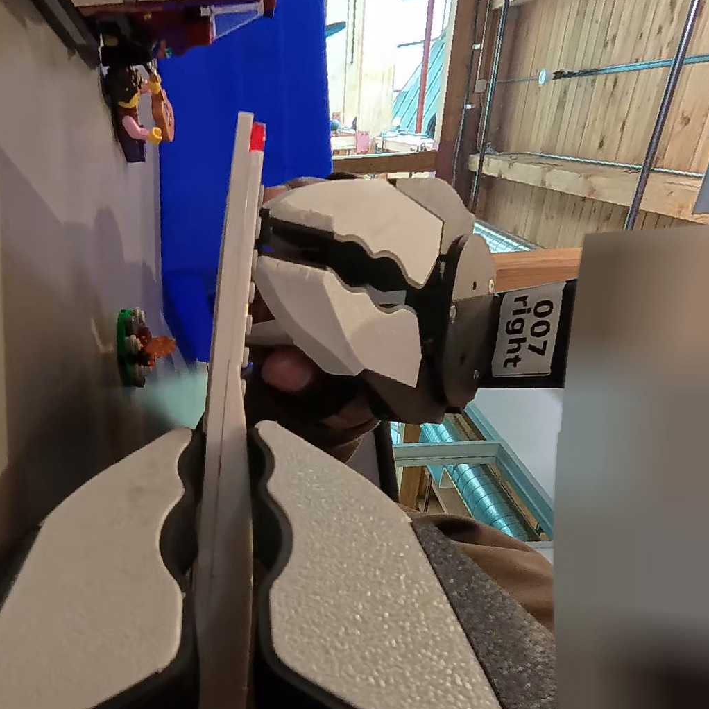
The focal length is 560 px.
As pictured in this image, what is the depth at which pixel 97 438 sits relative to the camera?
6.82 inches

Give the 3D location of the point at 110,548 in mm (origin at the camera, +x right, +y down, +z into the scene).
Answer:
(-38, 30, 79)

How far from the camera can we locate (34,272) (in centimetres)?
13.1

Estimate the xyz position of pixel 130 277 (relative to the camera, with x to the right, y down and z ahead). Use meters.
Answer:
(-0.102, -0.035, 0.249)

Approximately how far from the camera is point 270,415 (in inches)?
10.23

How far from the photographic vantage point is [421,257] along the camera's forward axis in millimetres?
231

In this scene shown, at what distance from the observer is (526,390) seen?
4222 mm

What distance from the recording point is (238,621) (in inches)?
4.25

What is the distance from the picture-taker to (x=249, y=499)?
0.386 feet

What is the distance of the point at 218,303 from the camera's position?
127mm

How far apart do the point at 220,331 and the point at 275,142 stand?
269 mm

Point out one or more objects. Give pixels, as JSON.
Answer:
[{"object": "minifigure", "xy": [141, 110]}]
